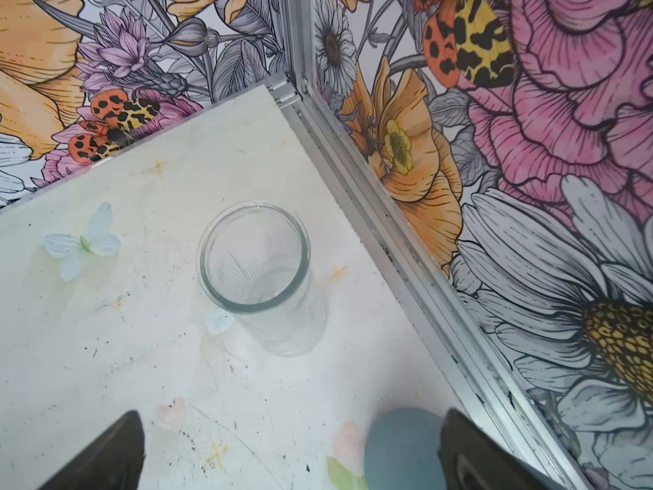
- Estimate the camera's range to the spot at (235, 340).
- Approximately 343 millimetres.
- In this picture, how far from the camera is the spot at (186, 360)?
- Approximately 333 millimetres.
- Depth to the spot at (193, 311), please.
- Approximately 354 millimetres.
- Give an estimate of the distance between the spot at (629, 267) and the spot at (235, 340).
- Approximately 339 millimetres.
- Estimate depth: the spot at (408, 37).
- Approximately 298 millimetres.
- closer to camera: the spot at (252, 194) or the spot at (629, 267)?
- The spot at (629, 267).
